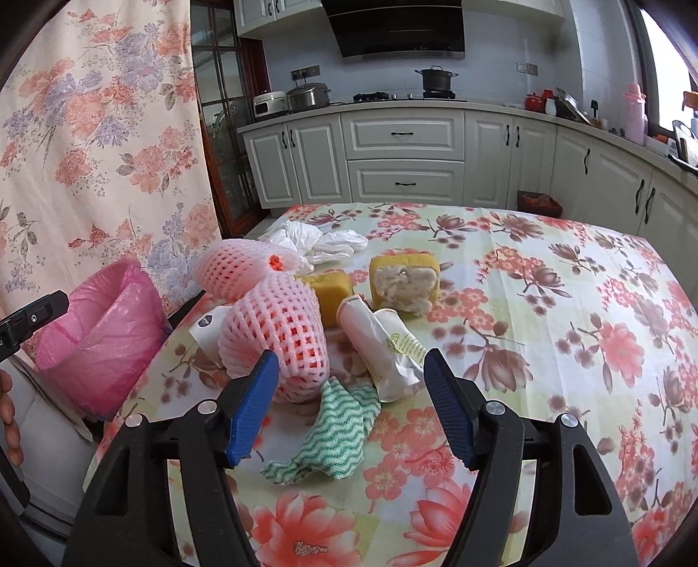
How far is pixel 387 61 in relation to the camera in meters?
1.44

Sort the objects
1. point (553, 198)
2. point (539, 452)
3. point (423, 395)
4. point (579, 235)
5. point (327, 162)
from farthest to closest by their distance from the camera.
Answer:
point (327, 162) → point (553, 198) → point (579, 235) → point (423, 395) → point (539, 452)

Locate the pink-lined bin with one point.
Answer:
(96, 332)

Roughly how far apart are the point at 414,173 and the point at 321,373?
1575mm

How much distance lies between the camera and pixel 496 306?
0.25 meters

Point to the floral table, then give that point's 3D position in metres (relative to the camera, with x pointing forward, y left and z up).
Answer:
[567,305], at (0.229, -0.243, -0.019)

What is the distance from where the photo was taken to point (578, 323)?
0.681ft

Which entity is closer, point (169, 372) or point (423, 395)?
point (423, 395)

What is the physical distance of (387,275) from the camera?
9.09 inches

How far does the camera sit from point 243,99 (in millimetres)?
1732

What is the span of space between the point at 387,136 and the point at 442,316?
1.48 m

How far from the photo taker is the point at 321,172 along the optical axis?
166.9 cm

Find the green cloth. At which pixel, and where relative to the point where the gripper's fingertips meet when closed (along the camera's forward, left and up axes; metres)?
(336,432), offset (0.020, 0.010, -0.052)

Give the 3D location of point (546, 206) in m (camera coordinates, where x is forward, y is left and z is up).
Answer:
(1.128, -1.062, 0.448)

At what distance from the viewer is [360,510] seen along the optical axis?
0.428 ft

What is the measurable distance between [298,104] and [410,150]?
83.0cm

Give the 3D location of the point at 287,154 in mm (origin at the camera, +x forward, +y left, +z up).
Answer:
(1640, 431, 912)

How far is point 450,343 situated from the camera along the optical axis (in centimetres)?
22.4

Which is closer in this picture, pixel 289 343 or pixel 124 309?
pixel 289 343

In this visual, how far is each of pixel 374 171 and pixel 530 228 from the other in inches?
54.05
